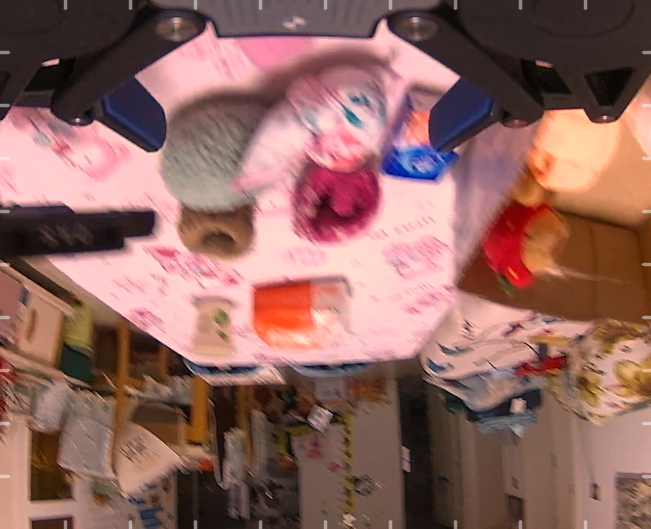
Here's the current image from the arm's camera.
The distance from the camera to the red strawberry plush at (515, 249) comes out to 24.3 cm.
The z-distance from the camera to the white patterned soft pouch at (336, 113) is 21.4 cm.
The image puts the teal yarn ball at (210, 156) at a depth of 23.7 cm.
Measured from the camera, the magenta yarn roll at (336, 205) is 29.9 cm away.
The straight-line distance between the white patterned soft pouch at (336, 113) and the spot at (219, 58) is 7.8 cm.
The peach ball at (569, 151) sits 18.8 cm from the camera.
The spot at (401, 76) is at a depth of 23.6 cm.
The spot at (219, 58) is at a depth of 21.4 cm.
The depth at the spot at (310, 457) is 387.9 cm.
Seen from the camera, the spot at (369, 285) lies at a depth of 55.0 cm.
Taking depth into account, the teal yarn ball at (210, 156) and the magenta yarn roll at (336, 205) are 10.2 cm apart.
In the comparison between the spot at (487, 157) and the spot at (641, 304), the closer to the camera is the spot at (487, 157).
